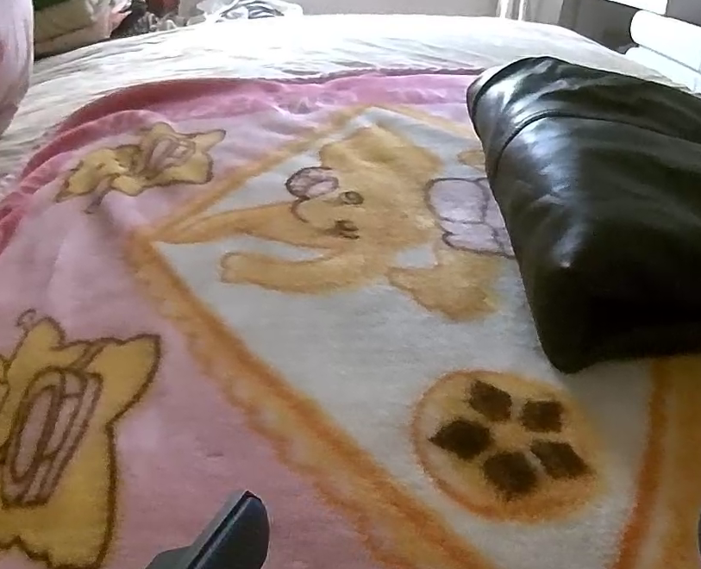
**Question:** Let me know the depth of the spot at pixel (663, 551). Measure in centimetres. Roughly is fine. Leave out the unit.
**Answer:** 16

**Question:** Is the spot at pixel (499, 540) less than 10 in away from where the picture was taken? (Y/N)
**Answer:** Y.

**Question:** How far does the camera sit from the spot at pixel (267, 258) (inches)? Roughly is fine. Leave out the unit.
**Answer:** 14

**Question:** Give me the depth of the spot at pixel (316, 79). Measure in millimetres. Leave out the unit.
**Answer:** 792

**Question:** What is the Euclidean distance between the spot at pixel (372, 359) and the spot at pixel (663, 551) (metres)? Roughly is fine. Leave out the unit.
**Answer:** 0.17

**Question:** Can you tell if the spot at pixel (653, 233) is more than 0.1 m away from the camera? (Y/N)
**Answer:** Y.

